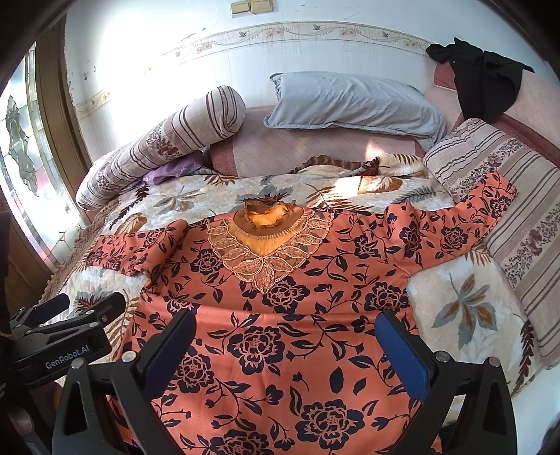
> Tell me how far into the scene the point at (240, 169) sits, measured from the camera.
67 cm.
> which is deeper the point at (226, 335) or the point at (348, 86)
The point at (348, 86).
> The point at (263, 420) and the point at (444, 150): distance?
79 cm.
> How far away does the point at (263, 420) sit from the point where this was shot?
20 cm.
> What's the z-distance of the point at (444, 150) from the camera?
49 cm.
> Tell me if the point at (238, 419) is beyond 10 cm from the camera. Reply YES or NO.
YES.
